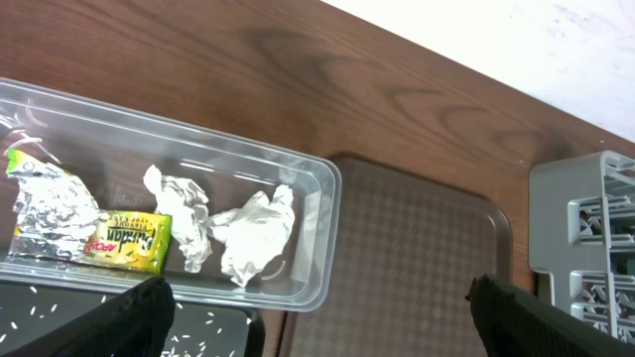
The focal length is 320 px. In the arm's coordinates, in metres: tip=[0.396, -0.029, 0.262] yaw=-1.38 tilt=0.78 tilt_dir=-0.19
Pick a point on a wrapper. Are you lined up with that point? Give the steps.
Wrapper: at (130, 243)
Spot straight below the gripper: (234, 270)
Offset right in the picture: about -0.096 m
Offset up in the picture: about 0.024 m
Picture right, in the arm's axes = (cos(yaw), sin(yaw)) = (cos(-1.38), sin(-1.38)) = (0.190, -0.982)
Picture up, in the arm's axes = (-sin(yaw), cos(yaw)) = (0.982, 0.190)
Move = offset right * picture right + offset up * picture up = -0.096 * (0.190, -0.982) + 0.024 * (0.982, 0.190) = (0.005, 0.099) m
Target = tip + move = (0.396, -0.029) + (0.005, 0.099) = (0.401, 0.070) m
Distance to move = sqrt(0.005^2 + 0.099^2) = 0.099 m
Lined up (within 0.02 m)? 0.099 >= 0.02, so no
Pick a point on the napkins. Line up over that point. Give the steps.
Napkins: at (252, 238)
Spot straight below the gripper: (234, 270)
Offset right in the picture: about 0.015 m
Offset up in the picture: about 0.031 m
Picture right, in the arm's axes = (cos(yaw), sin(yaw)) = (cos(-1.38), sin(-1.38)) = (0.190, -0.982)
Picture up, in the arm's axes = (-sin(yaw), cos(yaw)) = (0.982, 0.190)
Move = offset right * picture right + offset up * picture up = 0.015 * (0.190, -0.982) + 0.031 * (0.982, 0.190) = (0.033, -0.009) m
Target = tip + move = (0.396, -0.029) + (0.033, -0.009) = (0.429, -0.038) m
Distance to move = sqrt(0.033^2 + (-0.009)^2) = 0.034 m
Lined up before moving (within 0.02 m)? 0.034 >= 0.02, so no
